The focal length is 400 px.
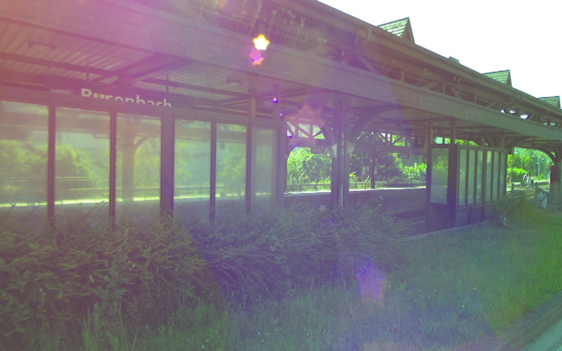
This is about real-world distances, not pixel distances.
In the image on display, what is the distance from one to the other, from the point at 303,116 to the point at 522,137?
10247mm

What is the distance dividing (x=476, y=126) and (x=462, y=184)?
8.04 feet

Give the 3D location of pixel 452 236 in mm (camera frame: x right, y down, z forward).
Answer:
(3707, 1276, 8351)

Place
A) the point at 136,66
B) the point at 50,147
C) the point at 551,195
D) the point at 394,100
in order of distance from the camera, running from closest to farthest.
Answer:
the point at 50,147
the point at 136,66
the point at 394,100
the point at 551,195

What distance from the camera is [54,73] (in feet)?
20.1

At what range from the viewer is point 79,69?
587cm

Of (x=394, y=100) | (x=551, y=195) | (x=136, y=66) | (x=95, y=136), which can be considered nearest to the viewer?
(x=95, y=136)

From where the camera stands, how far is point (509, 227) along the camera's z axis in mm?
9951

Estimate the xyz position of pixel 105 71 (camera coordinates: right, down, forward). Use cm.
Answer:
(-260, -149, 606)

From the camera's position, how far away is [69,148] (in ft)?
14.2

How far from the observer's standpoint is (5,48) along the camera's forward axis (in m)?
4.84

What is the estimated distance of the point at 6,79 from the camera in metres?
6.24

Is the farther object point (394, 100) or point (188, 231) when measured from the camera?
point (188, 231)

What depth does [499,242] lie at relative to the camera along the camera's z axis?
7.59 m

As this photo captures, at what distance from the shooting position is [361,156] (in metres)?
39.2

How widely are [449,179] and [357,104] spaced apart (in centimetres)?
381

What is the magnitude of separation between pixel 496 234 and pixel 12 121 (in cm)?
884

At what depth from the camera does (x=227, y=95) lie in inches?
302

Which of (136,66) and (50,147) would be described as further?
(136,66)

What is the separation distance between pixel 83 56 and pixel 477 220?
34.3 feet

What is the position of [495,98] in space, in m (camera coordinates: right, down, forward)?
(8.47, -2.93, 15.16)

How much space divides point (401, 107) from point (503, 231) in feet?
12.0

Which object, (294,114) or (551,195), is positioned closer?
(294,114)
